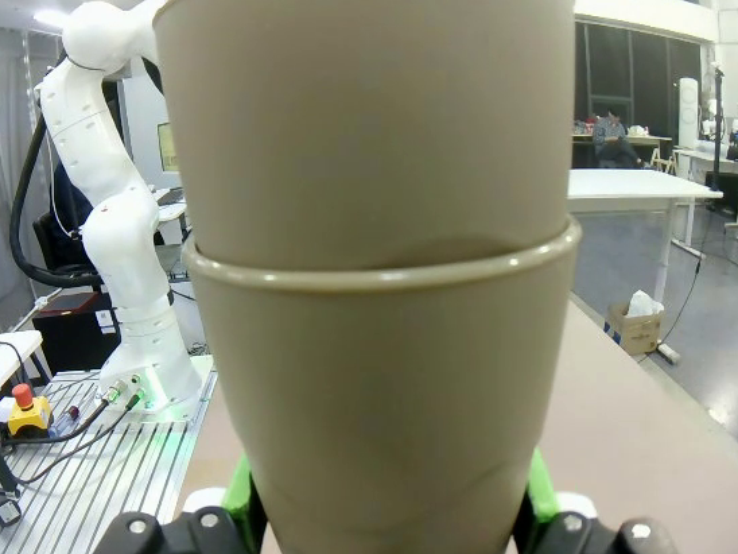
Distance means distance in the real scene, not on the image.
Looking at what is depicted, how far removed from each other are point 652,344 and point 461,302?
2650mm

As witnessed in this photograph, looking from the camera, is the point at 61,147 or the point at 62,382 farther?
the point at 62,382

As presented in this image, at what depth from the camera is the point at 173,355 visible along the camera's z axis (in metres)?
0.842

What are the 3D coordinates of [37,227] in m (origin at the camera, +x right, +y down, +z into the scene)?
(-2.122, -0.350, 2.568)

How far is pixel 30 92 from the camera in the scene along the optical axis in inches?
146.33

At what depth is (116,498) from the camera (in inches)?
24.13

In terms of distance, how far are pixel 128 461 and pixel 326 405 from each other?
0.793 meters

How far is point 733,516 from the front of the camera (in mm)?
333

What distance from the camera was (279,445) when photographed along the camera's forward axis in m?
0.082

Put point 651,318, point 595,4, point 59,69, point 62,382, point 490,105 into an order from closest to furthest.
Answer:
1. point 490,105
2. point 59,69
3. point 62,382
4. point 651,318
5. point 595,4

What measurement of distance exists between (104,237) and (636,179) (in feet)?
7.378

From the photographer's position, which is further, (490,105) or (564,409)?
(564,409)

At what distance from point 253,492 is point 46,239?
10.708 ft

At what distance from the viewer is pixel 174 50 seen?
64mm

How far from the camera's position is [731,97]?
4.602 meters

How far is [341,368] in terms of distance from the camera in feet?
0.227

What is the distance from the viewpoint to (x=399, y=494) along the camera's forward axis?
0.261ft

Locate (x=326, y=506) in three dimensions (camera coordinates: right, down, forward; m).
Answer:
(-0.008, 0.043, 0.084)

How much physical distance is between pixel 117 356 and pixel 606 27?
21.732 ft

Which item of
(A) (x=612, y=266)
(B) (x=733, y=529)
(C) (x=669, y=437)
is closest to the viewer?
(B) (x=733, y=529)

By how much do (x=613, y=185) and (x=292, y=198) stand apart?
2186 millimetres

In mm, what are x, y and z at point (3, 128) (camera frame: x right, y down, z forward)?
(-3300, -1406, 3338)

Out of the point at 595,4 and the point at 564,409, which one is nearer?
the point at 564,409
